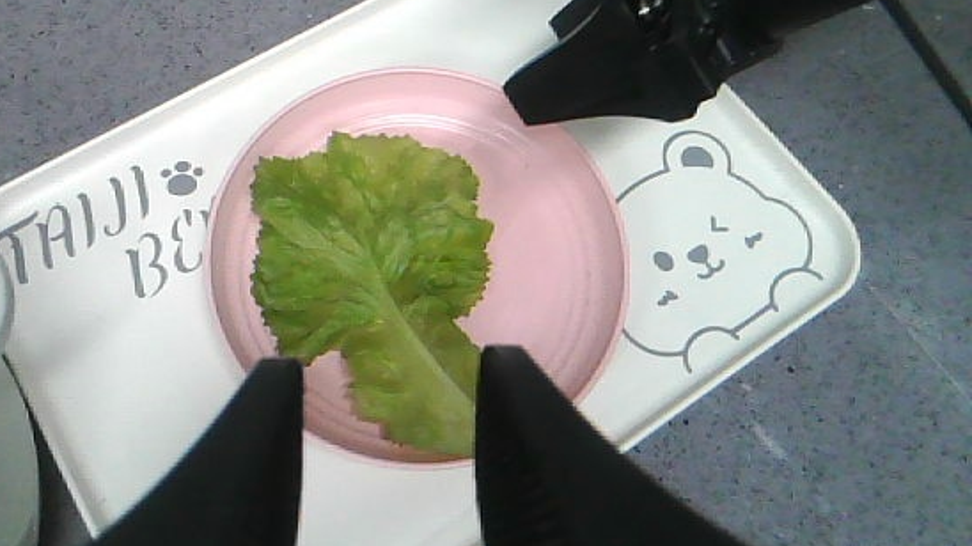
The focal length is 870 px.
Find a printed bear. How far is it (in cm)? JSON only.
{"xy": [717, 249], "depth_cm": 43.1}
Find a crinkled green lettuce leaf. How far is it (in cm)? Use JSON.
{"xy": [371, 263], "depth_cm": 40.2}
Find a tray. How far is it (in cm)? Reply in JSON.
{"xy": [117, 351], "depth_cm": 40.1}
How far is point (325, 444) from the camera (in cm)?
38.9
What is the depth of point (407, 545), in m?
0.372
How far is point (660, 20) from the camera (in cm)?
29.8
